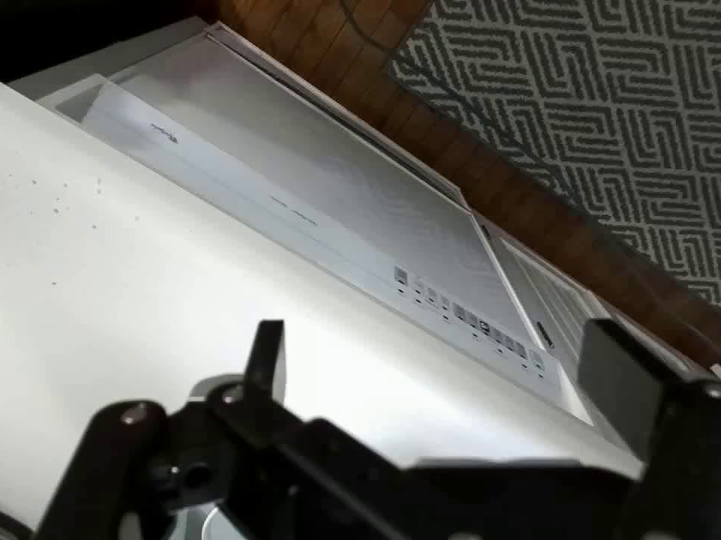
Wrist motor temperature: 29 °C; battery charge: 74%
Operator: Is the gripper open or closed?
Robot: It is open.
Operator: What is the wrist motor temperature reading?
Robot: The wrist motor temperature is 29 °C.
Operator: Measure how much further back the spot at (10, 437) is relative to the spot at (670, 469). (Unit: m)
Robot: 0.365
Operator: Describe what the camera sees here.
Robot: A black gripper is held over a white counter, with the front of an appliance with a row of control buttons below its edge and a patterned rug on a wooden floor.
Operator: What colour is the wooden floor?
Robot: Reddish brown.
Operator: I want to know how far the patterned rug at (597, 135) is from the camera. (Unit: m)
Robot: 1.242
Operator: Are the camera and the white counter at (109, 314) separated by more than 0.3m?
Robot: yep
